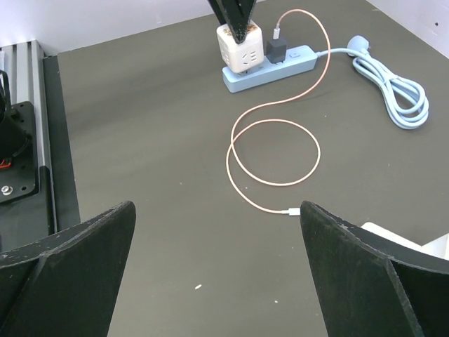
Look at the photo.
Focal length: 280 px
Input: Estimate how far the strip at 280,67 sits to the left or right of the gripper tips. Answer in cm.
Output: right: 10.4 cm
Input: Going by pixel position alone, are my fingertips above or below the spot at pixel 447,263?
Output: above
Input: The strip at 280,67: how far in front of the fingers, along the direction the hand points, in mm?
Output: about 368 mm
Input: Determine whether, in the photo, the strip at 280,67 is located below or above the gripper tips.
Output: above
